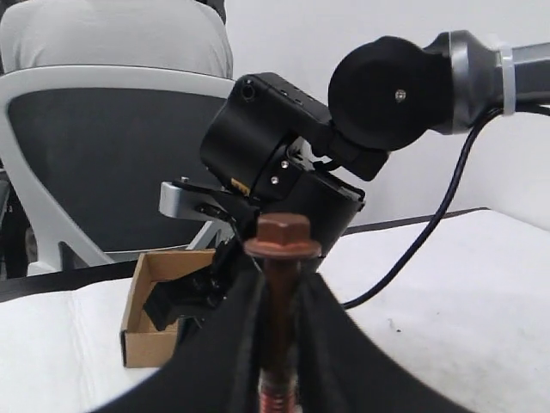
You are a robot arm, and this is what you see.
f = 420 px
If you measured from the camera, would the cardboard box @ column 142, row 345 or the rusty bolt @ column 279, row 235 be closer?
A: the rusty bolt
B: the cardboard box
A: the rusty bolt
Estimate depth: point column 12, row 24.
A: 1263 mm
B: 2174 mm
C: 426 mm
D: 733 mm
D: 733 mm
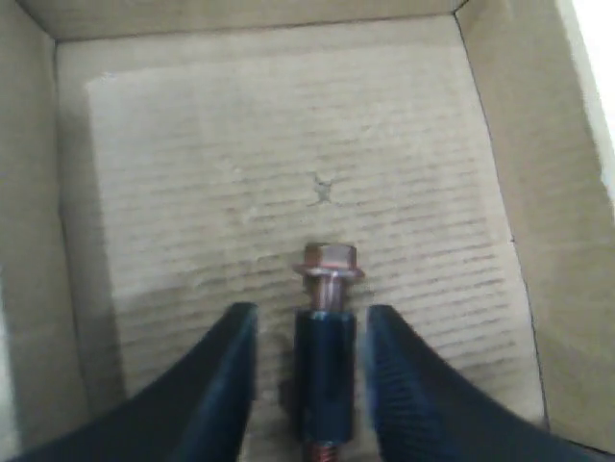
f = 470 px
Estimate depth: the box floor @ column 241, row 144.
A: 45 mm
B: 151 mm
C: 83 mm
B: 151 mm
